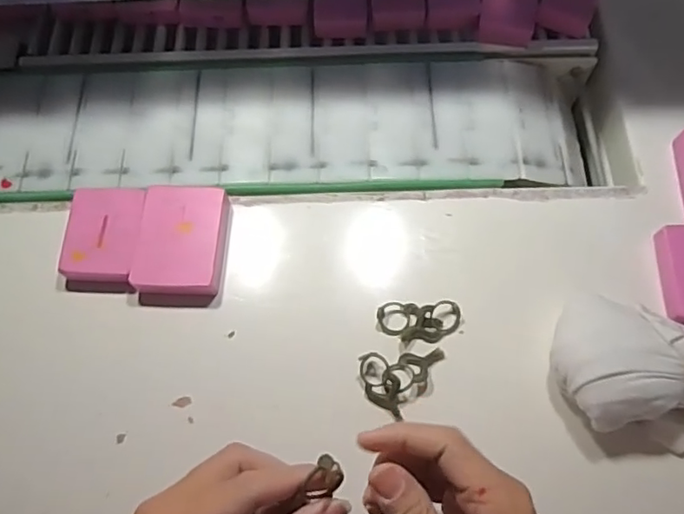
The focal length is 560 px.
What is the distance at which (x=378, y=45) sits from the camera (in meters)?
0.485

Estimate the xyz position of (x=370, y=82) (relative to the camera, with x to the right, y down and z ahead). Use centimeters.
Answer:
(2.3, -14.3, 46.2)

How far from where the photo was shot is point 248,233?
86.9cm

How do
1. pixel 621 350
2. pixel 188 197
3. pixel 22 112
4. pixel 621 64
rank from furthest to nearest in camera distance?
pixel 621 64 → pixel 22 112 → pixel 188 197 → pixel 621 350

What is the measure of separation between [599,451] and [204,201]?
0.314 metres

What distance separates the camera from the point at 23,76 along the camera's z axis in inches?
18.47

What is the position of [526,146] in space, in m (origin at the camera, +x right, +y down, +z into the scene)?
(0.143, -0.086, 0.436)

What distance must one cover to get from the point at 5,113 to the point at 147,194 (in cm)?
15.5

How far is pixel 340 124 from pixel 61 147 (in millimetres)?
220

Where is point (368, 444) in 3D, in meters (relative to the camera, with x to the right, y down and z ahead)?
(0.013, 0.092, 0.274)

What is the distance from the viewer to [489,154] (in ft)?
1.415

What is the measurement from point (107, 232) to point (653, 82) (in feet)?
2.065

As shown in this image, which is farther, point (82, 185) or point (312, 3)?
point (312, 3)

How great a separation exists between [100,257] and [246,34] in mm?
235

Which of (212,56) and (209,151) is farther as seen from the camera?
(212,56)

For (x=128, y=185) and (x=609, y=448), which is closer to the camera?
(x=609, y=448)

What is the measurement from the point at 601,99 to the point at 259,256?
54.4cm

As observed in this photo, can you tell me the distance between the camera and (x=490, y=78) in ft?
1.512

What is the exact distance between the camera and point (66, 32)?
494mm

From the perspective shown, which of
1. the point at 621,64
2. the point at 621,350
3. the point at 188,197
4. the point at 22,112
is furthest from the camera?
the point at 621,64

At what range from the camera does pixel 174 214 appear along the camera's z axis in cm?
40.4

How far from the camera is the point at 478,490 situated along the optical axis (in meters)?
0.256

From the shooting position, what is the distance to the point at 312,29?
481 mm
